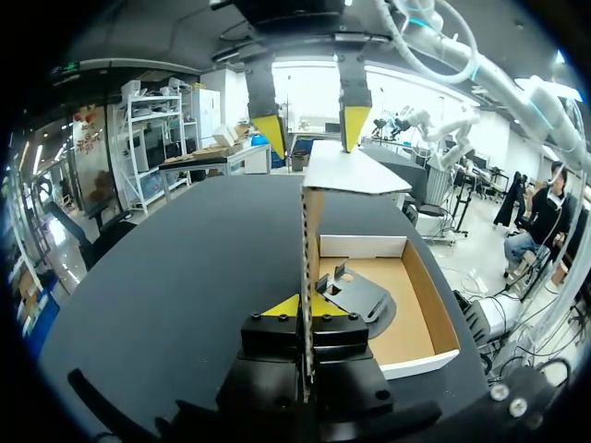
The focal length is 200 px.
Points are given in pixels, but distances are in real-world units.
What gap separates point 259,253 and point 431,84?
5359 mm

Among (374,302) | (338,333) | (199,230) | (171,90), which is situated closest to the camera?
(338,333)

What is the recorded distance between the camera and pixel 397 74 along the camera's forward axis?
9.863ft

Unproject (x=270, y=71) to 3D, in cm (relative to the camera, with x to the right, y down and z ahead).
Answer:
(-2.5, -11.8, 10.9)

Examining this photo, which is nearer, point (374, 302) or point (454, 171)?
point (374, 302)

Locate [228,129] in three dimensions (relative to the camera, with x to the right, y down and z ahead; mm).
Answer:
(-616, -808, 1361)

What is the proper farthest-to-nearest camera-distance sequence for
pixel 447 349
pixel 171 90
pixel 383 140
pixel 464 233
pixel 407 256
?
1. pixel 383 140
2. pixel 171 90
3. pixel 464 233
4. pixel 407 256
5. pixel 447 349

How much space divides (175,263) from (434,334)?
40.0cm

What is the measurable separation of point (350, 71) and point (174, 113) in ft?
11.45

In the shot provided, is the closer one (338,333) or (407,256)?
(338,333)

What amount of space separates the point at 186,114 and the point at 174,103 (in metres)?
0.41

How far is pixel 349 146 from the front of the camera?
13.5cm

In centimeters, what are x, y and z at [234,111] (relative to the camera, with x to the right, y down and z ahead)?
(-168.6, -283.4, 386.9)

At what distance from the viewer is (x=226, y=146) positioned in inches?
54.67

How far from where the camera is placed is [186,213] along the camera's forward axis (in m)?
0.45

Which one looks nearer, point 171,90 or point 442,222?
point 442,222

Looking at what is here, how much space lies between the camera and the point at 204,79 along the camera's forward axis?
3.12 meters

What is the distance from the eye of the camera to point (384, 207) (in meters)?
0.49

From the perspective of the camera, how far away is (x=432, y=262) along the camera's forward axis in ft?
0.95

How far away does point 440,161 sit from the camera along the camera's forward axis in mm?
1441

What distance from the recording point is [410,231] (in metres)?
0.39

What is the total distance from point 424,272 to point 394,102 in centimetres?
482.6

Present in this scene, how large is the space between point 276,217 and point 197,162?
121.6 cm
